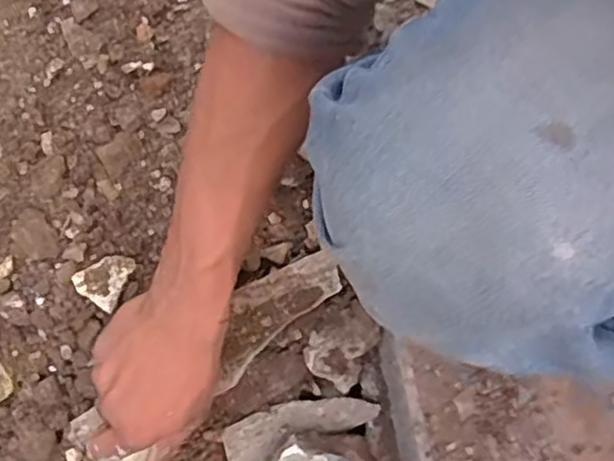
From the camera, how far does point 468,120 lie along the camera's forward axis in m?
0.215

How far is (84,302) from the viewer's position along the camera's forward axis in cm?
59.8

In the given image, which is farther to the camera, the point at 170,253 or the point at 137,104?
the point at 137,104

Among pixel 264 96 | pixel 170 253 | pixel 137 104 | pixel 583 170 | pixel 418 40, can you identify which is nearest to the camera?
pixel 583 170

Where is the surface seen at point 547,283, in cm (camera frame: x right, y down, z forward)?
(6.7, 1.5, 21.2)

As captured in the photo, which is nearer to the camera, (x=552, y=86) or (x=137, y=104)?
(x=552, y=86)

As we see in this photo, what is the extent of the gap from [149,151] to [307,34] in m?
0.279

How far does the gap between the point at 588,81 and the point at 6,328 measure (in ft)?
1.760

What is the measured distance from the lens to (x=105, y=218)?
606mm

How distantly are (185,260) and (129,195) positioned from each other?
188 millimetres

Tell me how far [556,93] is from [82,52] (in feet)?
1.692

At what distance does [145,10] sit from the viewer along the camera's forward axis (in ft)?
2.121

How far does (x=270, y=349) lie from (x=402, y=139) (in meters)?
0.422

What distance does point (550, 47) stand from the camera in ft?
0.726

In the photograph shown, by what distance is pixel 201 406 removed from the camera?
495 mm

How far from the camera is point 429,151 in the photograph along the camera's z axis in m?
0.220

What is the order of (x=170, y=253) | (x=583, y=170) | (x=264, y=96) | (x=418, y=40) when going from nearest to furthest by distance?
(x=583, y=170) < (x=418, y=40) < (x=264, y=96) < (x=170, y=253)

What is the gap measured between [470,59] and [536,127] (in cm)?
3.1

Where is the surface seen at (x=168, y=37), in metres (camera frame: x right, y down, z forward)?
(-0.134, -0.186, 0.652)

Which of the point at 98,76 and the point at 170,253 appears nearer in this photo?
the point at 170,253

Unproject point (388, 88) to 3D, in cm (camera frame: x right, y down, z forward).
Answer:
(2.6, -4.7, 23.4)

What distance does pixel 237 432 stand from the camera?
63.5cm

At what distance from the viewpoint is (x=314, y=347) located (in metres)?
0.627
